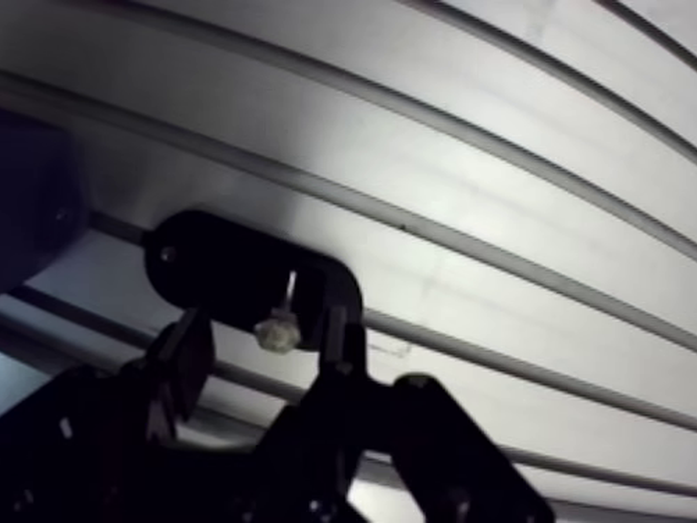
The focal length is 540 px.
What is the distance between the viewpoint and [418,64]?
0.23m

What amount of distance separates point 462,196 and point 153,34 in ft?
0.54

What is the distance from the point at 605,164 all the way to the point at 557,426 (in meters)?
0.15

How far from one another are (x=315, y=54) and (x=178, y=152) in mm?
76

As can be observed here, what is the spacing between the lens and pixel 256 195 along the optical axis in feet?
0.78

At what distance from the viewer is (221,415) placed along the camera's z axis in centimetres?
26.3

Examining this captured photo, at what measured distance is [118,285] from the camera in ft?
0.80

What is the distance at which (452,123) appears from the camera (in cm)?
24.6

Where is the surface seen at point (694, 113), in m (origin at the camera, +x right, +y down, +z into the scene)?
(0.195, -0.085, 0.247)

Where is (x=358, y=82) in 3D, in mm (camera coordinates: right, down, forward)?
(4, -83, 239)

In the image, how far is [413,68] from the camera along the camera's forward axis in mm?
233

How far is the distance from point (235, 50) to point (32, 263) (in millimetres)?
140

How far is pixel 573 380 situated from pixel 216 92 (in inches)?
9.56

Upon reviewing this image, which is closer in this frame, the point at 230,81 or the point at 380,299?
the point at 230,81

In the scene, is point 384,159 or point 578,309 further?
point 578,309

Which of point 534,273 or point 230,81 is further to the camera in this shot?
point 534,273

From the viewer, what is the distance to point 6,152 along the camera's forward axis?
0.17m

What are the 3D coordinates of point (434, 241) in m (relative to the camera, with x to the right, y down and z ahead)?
(0.042, -0.010, 0.258)

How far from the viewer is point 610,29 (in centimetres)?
23.4

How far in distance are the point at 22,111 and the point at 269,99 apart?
125 millimetres

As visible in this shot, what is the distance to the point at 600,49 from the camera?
0.775 ft
